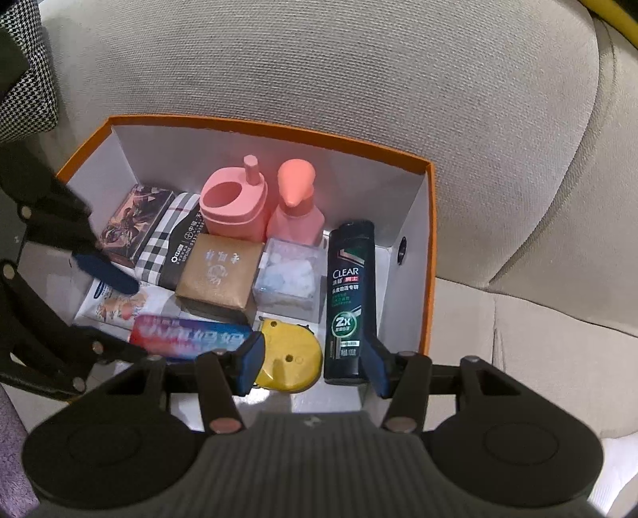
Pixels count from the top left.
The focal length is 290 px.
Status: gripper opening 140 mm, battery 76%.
> which one is more distant the orange-rimmed box near column 428, row 255 or the spot at column 502, row 197
Tell me briefly.
Farther: the spot at column 502, row 197
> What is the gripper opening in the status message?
140 mm
> Tell me the distance from the viewpoint to the spot at column 518, row 122. Tell me briefly.
Maybe 5.7 inches.
> From the camera, how far is the spot at column 216, row 246? Tell me briefly.
It's about 8.4 inches away.
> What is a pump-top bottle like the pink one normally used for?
It is normally used to dispense liquid such as soap or lotion.
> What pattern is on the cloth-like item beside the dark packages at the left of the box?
Black and white checks
> From the camera's point of view, is the spot at column 83, row 196 or the spot at column 513, row 297 farther away? Tell me briefly.
Probably the spot at column 513, row 297.
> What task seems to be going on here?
A gripper seems to be picking up items from a box or putting them into it.
